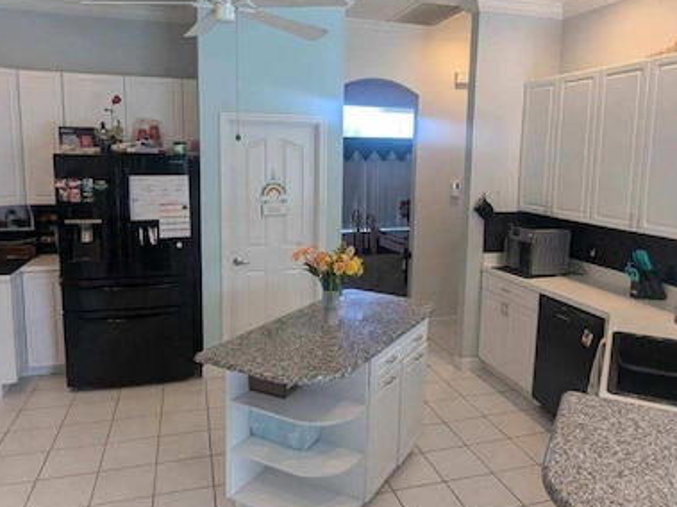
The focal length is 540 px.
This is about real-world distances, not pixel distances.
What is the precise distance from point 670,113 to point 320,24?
2453 mm

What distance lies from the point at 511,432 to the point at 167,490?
2.09m

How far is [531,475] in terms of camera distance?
303 centimetres

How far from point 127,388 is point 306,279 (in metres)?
1.56

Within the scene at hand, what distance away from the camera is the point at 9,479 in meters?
2.97

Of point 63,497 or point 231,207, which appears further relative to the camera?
point 231,207

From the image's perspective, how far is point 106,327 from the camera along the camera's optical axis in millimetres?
3941

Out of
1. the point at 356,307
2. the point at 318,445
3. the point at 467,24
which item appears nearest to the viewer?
the point at 318,445

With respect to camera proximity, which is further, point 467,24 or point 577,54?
point 467,24

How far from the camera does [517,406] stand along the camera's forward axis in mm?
3825

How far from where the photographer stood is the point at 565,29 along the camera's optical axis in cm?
403

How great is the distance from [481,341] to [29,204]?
3709 millimetres

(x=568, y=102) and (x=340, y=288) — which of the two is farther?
(x=568, y=102)

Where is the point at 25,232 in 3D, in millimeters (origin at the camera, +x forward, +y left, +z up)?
(4395, 2528, 174)

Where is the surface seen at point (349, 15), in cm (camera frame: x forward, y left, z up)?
(460, -10, 210)

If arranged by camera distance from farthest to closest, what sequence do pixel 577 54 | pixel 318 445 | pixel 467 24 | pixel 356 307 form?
1. pixel 467 24
2. pixel 577 54
3. pixel 356 307
4. pixel 318 445

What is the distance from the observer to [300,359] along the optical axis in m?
2.38

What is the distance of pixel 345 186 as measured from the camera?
7.76m

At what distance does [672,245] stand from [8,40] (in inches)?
199

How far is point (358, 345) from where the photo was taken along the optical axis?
101 inches

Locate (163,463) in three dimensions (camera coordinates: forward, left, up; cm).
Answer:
(313, 99, -119)

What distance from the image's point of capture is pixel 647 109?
301 cm

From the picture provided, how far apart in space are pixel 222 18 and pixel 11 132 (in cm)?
250
